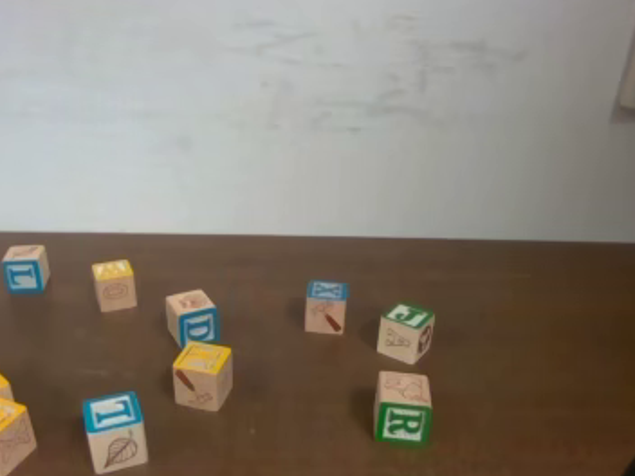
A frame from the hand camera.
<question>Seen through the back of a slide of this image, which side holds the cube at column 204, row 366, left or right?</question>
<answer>Right.</answer>
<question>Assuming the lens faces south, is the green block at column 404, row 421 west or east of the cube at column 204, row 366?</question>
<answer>West.</answer>
